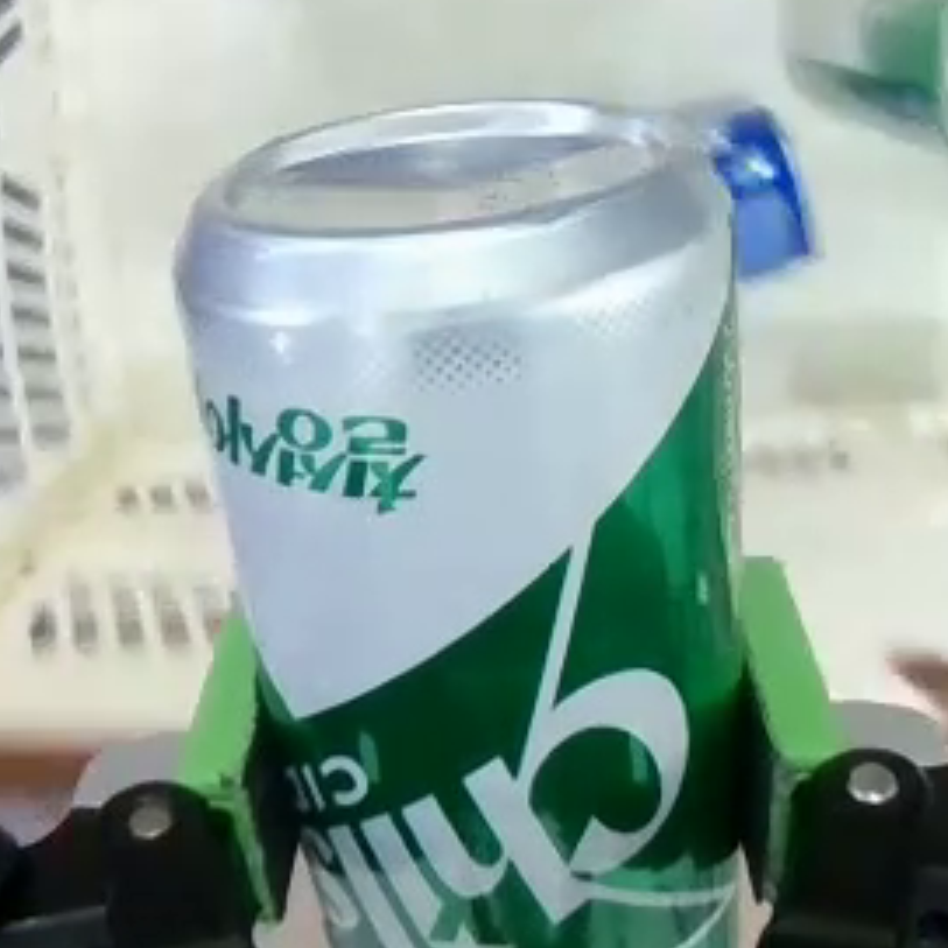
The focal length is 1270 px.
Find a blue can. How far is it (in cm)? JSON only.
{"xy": [753, 145], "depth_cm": 36.7}
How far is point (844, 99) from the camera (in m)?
0.41
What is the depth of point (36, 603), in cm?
30.8
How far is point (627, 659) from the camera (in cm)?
11.1
